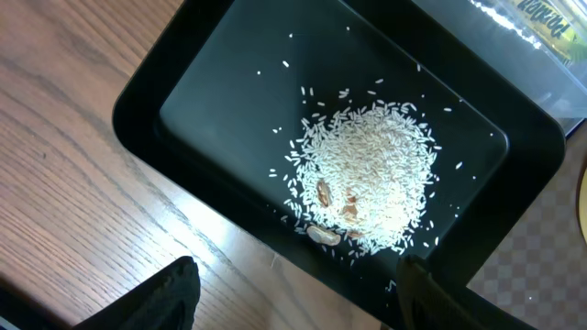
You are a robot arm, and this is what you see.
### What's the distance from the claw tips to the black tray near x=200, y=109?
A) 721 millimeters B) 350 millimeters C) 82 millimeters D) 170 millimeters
D)

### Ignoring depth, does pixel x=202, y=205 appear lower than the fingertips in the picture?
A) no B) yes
A)

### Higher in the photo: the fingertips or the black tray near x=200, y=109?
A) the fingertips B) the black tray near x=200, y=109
B)

